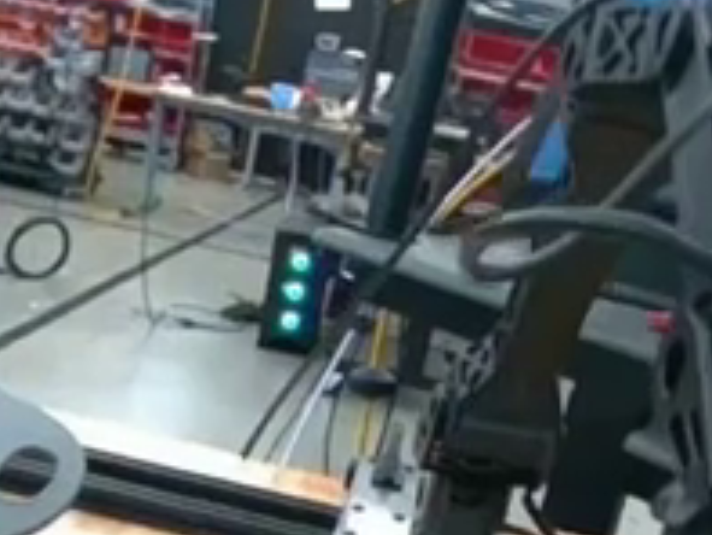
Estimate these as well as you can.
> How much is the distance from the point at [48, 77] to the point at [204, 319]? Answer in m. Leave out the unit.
1.403
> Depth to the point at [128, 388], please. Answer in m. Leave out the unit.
3.109
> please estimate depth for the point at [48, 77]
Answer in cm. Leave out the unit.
460.7
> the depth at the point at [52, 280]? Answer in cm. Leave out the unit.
386.2
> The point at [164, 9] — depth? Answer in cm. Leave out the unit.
470.1
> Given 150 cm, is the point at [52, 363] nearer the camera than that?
no
